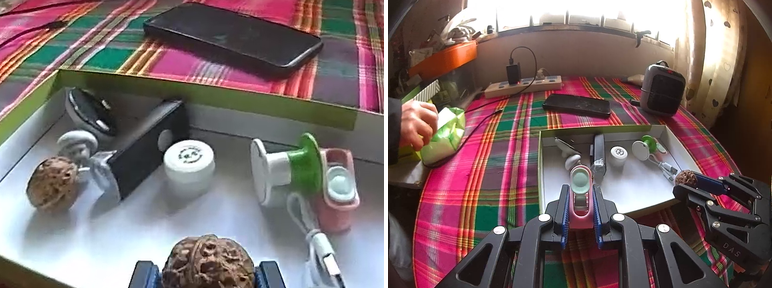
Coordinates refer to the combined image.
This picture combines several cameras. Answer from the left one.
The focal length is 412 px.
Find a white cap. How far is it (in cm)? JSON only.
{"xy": [190, 160], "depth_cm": 21.6}
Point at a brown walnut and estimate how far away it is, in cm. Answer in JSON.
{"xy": [207, 284], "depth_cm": 10.6}
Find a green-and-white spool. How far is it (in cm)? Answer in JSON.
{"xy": [288, 167], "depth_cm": 20.1}
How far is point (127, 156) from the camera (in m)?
0.215
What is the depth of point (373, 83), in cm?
30.0
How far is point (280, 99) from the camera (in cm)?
22.8
